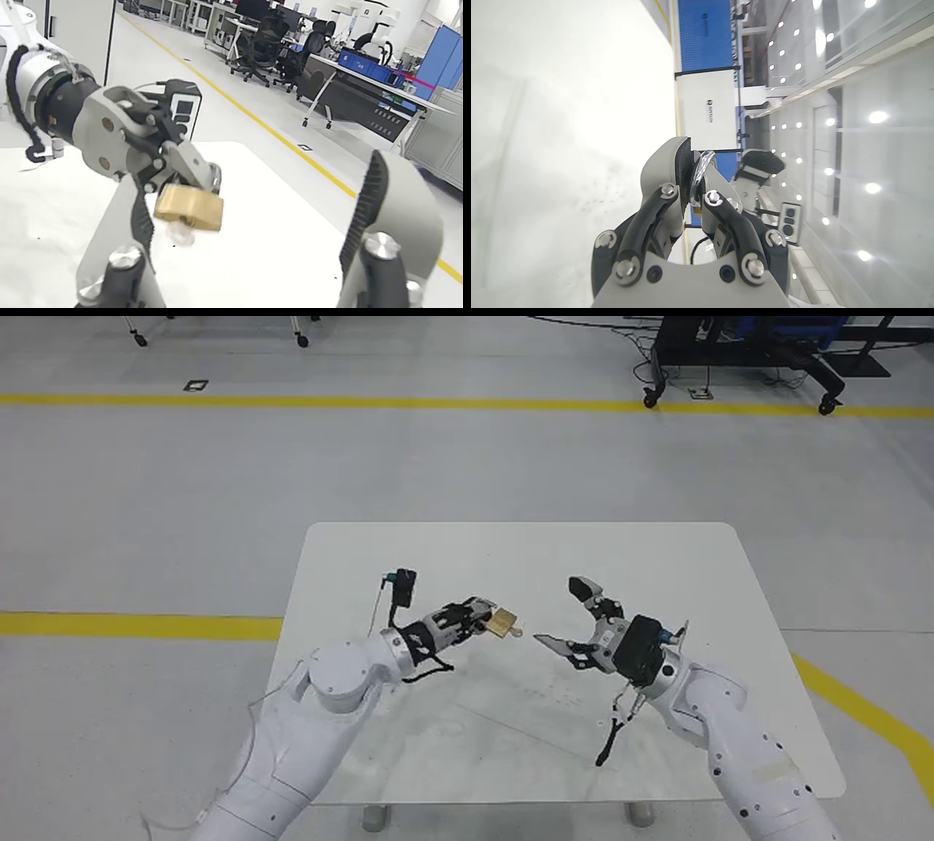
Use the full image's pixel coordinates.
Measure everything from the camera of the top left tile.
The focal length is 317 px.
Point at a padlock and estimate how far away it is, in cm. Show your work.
Pixel: (189, 208)
Edge pixels: (185, 226), (196, 187)
Size in the image = √((196 - 185)² + (226 - 187)²) = 41 px
True size ≈ 2.7 cm
Distance from the camera = focal length × true size / size in the image = 317 × 2.7 / 41 = 20.9 cm
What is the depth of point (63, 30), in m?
2.037
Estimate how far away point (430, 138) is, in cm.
312.0
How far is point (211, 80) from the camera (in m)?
4.474
